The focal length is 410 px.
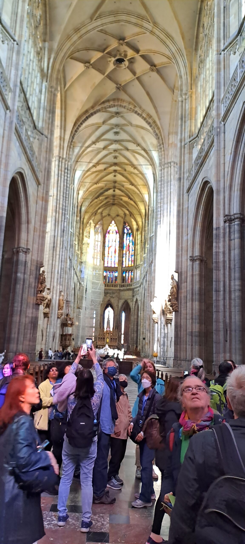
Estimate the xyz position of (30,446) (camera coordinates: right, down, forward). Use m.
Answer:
(-0.50, 0.96, 2.22)

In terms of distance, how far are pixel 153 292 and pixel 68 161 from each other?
11220 millimetres

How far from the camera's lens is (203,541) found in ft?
4.82

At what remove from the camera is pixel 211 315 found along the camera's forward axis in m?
15.5

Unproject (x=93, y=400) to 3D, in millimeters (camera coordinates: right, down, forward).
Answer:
(-284, 1263, 3986)

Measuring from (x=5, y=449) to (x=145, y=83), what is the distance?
26144 millimetres

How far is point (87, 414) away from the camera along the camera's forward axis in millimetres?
3836

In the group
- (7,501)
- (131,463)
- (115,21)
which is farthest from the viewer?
(115,21)

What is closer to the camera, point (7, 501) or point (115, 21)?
point (7, 501)

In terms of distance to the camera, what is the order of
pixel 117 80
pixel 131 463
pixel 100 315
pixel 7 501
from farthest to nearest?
pixel 100 315, pixel 117 80, pixel 131 463, pixel 7 501

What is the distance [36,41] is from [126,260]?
35.9m

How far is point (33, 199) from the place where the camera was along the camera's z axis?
635 inches

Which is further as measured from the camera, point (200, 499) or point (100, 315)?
point (100, 315)

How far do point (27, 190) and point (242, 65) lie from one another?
8.42 meters

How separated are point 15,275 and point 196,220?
7.11 meters

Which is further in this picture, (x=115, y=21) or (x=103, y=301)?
(x=103, y=301)

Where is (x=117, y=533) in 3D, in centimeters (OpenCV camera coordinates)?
(-5, 236, 366)

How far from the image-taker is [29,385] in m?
2.46

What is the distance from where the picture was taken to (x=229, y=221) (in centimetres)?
1034

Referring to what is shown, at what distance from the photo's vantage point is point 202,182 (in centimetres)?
1397

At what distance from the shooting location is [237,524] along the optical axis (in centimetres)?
144

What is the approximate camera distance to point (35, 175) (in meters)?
15.8

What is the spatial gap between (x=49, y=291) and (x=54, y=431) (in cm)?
1832
